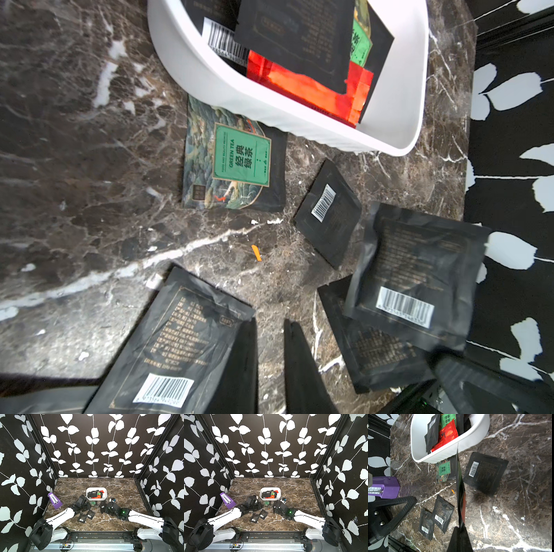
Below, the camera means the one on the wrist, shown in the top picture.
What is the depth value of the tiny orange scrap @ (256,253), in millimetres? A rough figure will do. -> About 196 millimeters.
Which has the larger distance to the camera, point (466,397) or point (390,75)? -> I'd go with point (390,75).
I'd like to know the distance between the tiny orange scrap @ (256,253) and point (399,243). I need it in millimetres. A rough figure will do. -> Close to 113 millimeters.
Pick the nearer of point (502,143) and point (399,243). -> Point (399,243) is in front.
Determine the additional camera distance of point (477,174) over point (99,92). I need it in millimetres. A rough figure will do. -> By about 472 millimeters.
